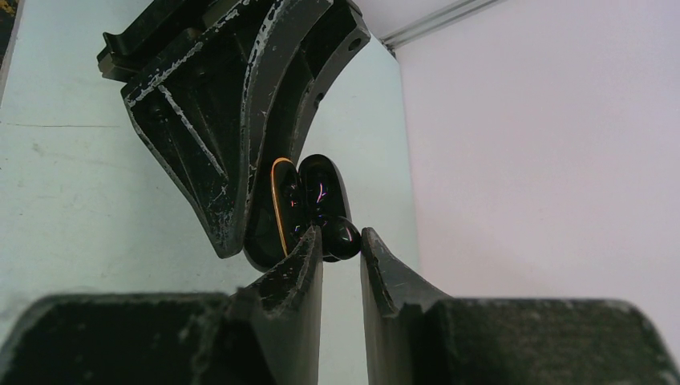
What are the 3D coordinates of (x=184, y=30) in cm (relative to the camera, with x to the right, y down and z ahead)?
(-6.3, -6.4, 13.5)

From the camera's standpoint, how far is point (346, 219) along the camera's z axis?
6.09 inches

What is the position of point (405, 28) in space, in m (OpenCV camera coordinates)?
(0.162, -0.426, 0.891)

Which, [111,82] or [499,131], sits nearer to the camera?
[111,82]

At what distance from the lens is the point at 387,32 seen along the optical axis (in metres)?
0.903

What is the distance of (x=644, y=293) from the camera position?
1.815ft

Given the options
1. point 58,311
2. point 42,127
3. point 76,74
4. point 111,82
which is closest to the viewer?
point 58,311

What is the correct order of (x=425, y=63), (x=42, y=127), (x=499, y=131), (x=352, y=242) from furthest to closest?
(x=425, y=63) > (x=499, y=131) > (x=42, y=127) > (x=352, y=242)

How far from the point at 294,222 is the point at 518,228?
63.9 cm

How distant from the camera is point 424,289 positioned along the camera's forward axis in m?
0.082

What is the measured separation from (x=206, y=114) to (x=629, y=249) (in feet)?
2.291

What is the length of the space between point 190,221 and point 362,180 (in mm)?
352

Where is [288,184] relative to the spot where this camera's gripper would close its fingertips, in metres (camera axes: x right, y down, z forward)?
(-0.024, -0.022, 0.011)

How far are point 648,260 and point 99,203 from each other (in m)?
0.757

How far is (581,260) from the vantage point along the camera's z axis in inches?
23.95

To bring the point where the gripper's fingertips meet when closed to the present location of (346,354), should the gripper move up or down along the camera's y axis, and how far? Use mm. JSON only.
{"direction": "down", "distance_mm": 214}

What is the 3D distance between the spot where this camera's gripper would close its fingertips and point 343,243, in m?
0.009

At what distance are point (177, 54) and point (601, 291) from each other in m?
0.715

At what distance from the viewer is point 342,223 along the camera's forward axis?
0.148 metres

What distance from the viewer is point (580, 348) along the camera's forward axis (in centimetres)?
3.1

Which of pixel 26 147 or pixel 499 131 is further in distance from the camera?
pixel 499 131

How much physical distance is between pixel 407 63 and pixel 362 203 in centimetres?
47.6

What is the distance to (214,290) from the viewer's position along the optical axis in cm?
34.1

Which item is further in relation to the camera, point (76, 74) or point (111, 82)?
point (111, 82)

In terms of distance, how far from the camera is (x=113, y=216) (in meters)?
0.279

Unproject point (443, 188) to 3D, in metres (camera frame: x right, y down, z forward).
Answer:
(0.226, -0.011, 0.782)

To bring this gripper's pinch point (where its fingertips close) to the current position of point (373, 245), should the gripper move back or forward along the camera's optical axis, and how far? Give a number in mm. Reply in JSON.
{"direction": "back", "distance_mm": 33}
